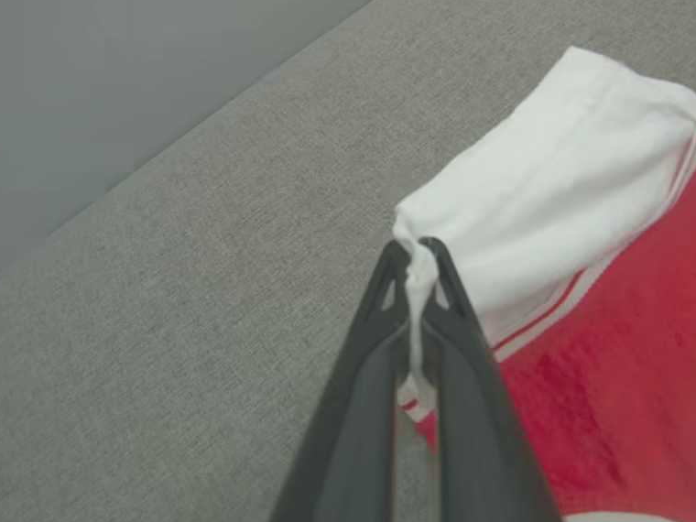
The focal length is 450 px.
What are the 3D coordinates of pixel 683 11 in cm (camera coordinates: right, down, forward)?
(18.8, -14.0, 21.6)

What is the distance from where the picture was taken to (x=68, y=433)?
0.234m

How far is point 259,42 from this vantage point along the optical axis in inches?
19.22

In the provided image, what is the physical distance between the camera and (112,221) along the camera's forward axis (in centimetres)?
28.4

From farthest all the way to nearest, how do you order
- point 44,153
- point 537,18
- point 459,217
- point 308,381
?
point 44,153, point 537,18, point 308,381, point 459,217

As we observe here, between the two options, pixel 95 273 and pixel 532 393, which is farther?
pixel 95 273

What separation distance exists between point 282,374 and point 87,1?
0.373 meters

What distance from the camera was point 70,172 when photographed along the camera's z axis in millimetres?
507

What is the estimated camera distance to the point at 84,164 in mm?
508

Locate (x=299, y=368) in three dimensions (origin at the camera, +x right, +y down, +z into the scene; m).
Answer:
(-0.021, 0.048, 0.210)

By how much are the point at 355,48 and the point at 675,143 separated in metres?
0.209

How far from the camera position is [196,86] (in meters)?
0.496

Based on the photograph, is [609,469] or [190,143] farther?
[190,143]

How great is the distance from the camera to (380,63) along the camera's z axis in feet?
0.869

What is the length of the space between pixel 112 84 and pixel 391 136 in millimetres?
348

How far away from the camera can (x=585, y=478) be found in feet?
0.539

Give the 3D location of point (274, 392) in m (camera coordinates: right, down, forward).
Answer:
(-0.032, 0.058, 0.210)

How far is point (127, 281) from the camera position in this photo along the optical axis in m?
0.256

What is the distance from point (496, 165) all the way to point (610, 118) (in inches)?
1.57

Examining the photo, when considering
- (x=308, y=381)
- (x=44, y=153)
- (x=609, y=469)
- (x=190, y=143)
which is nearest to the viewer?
(x=609, y=469)

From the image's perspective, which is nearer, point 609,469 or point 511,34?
point 609,469

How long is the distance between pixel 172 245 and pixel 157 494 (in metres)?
0.121

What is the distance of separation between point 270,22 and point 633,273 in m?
0.450
